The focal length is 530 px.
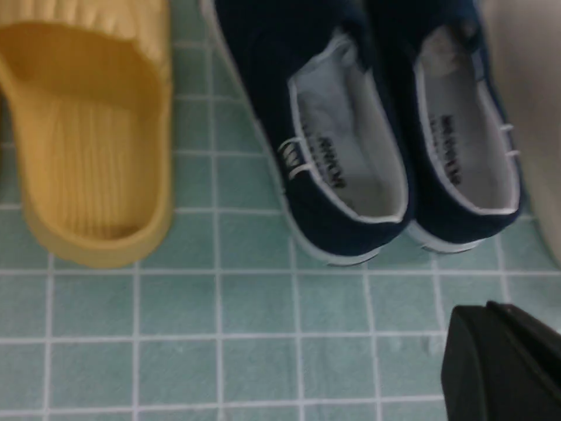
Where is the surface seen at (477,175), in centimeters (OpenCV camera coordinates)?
(11.8, -2.1, 31.9)

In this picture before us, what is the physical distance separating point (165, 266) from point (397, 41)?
191mm

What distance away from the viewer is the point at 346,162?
31.7 centimetres

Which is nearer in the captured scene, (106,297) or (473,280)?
(106,297)

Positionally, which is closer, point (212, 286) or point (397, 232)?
point (397, 232)

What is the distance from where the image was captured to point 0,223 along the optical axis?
1.014 feet

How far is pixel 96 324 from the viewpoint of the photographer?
0.997ft

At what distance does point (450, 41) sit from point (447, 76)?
2.2 centimetres

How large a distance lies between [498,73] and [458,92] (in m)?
0.064

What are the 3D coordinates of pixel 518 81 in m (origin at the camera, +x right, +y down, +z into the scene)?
(0.161, -0.087, 0.361)

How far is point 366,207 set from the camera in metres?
0.296

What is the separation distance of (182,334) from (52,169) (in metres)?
0.122

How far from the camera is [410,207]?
10.94 inches

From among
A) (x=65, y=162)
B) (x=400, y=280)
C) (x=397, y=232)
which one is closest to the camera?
(x=397, y=232)

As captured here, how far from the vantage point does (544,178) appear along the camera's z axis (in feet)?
1.157

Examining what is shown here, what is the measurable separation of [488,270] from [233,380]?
182 mm

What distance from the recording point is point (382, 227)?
26.7 cm

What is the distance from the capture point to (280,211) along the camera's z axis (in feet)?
1.112

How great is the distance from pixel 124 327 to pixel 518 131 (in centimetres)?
28.8

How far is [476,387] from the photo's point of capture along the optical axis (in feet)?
0.302

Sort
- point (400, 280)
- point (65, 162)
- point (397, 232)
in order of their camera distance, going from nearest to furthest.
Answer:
1. point (397, 232)
2. point (65, 162)
3. point (400, 280)

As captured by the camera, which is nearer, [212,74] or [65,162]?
[65,162]

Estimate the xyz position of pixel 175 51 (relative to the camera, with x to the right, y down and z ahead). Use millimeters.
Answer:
(-71, -107, 356)
